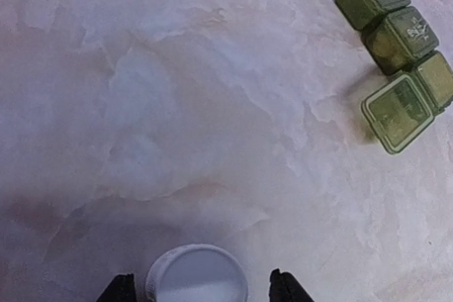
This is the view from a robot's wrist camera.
The gap between the jaw tips and the white cap is about 0.4 inches.
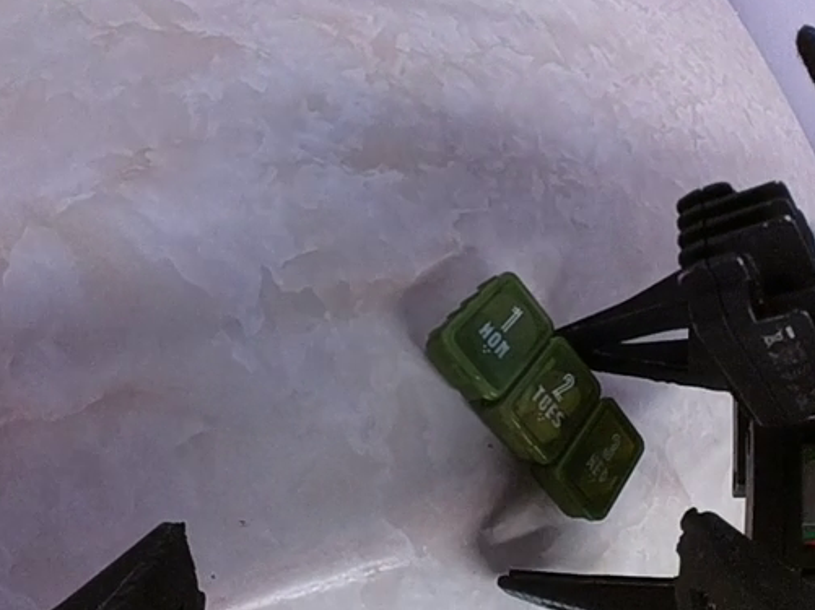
The gap between the jaw tips and the containers at column 536, row 402 is about 3.7 inches.
